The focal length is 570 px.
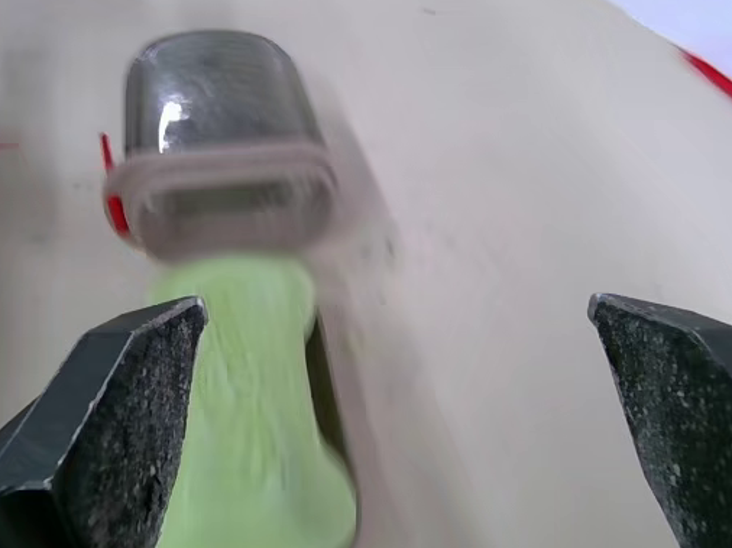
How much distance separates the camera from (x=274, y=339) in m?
0.16

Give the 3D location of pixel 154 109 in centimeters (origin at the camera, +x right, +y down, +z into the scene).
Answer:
(-7.3, -5.6, 19.0)

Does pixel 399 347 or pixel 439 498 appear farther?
pixel 399 347

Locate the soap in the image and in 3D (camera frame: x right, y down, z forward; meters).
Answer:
(248, 441), at (-0.030, 0.043, 0.142)

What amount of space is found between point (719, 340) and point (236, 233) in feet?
0.47

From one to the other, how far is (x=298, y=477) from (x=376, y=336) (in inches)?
2.51

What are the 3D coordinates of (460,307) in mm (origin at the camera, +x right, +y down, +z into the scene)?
(34, 12, 207)

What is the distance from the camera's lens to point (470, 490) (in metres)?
0.16

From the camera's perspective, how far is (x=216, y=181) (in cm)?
17.5

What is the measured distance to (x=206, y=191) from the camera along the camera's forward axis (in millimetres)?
176

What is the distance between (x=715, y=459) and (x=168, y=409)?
74 millimetres

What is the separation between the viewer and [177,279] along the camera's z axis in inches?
6.88

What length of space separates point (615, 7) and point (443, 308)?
30.6 centimetres

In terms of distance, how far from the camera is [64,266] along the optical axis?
192 mm

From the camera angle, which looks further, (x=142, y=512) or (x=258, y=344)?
(x=258, y=344)

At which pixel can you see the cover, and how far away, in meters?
(219,125), 0.186 meters

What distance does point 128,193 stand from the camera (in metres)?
0.17

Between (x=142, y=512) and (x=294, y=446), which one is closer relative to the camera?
(x=142, y=512)

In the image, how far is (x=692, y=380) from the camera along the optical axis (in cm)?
7.5
